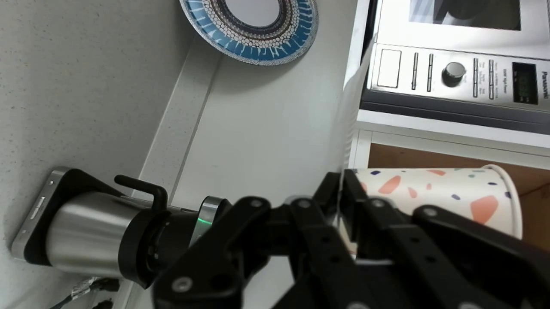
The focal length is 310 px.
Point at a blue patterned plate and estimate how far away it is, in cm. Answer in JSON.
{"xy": [262, 45], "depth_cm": 88.7}
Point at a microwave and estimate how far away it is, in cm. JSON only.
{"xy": [459, 65], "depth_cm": 44.8}
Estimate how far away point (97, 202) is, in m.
0.577
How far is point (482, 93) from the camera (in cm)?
44.2
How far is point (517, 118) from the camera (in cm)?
43.5
